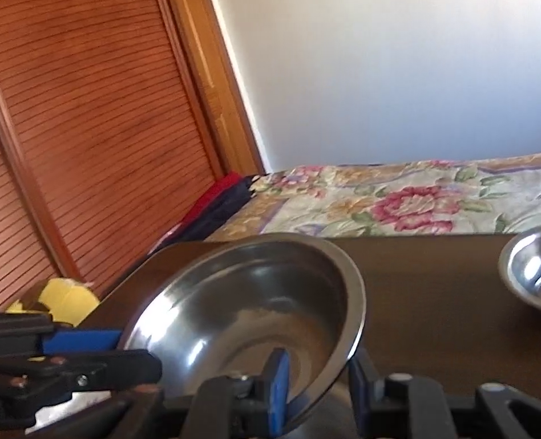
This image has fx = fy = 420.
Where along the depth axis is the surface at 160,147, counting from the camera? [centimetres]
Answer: The surface at 160,147 sits about 133.0 centimetres away.
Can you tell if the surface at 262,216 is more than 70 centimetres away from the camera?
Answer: yes
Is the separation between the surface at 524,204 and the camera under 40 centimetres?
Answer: no
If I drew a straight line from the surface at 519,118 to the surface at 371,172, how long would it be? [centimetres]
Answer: My estimate is 92.0 centimetres.
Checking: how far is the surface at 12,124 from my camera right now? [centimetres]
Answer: Close to 91.1 centimetres.
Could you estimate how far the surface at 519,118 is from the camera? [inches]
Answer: About 68.0 inches.
